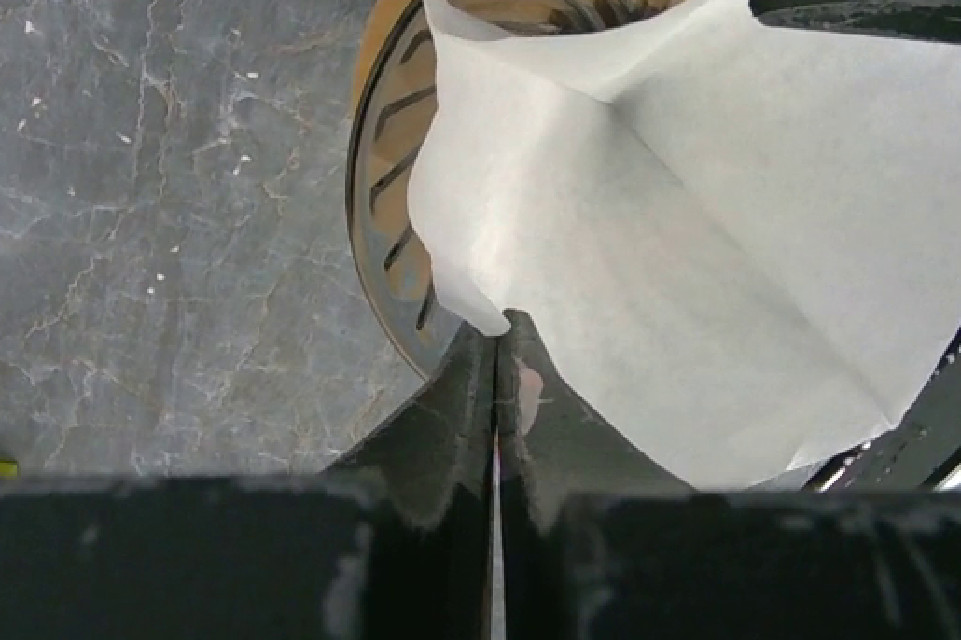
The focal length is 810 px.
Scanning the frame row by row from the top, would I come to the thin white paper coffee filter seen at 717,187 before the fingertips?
Yes.
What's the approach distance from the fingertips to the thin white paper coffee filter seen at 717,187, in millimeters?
Approximately 17 mm.
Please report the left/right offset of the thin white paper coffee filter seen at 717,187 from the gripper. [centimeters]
4.0 cm to the right.
